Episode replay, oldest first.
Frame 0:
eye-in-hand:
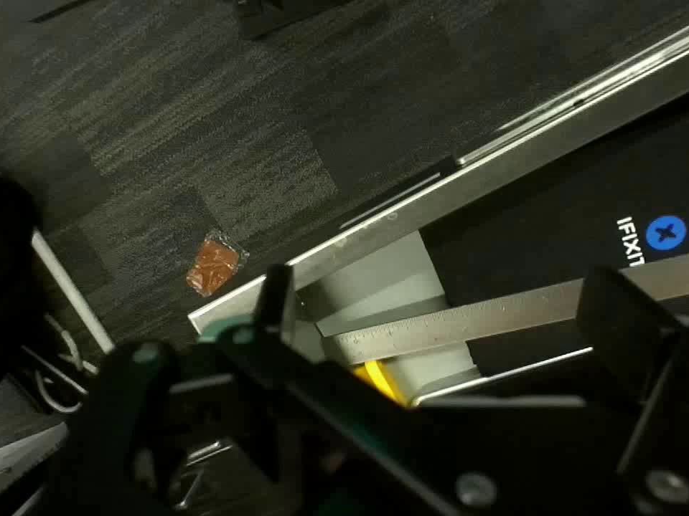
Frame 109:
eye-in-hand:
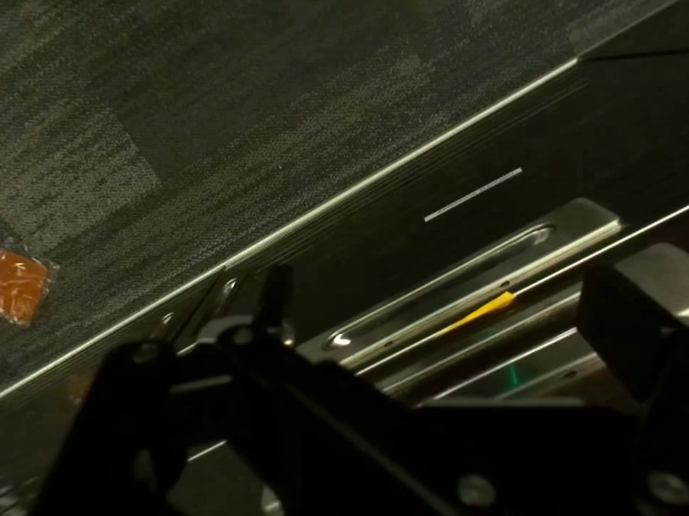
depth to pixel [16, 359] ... 114.5 centimeters
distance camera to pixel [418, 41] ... 94.2 centimeters
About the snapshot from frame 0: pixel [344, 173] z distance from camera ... 113.8 centimeters
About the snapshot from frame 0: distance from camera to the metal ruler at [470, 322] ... 34.0 centimeters
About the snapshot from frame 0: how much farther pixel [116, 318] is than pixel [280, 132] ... 19.2 centimeters
